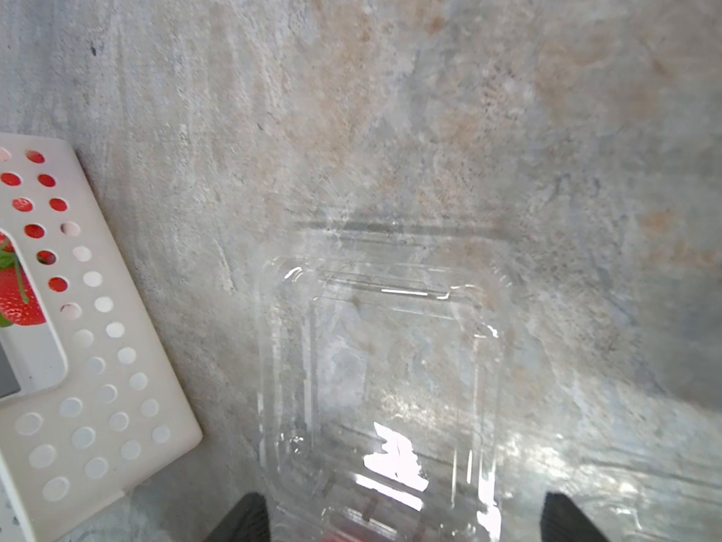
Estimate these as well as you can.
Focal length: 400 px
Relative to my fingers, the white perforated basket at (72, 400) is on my left.
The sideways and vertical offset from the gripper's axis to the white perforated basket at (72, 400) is 164 mm left and 42 mm down.
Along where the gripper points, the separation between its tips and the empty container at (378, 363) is 69 mm.
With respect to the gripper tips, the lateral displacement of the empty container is 15 mm left.
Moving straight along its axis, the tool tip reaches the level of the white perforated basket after 84 mm.
